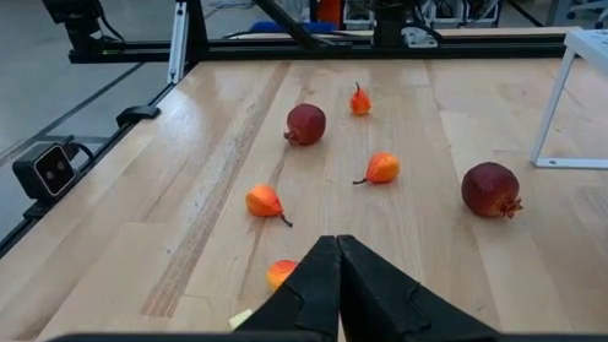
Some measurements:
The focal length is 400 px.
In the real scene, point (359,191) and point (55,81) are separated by 11.7 feet, point to point.
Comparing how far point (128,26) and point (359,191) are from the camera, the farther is point (128,26).
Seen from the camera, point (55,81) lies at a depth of 10.5 feet.
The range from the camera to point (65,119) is 8.6 feet.
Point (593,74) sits 2.0 feet from the camera.
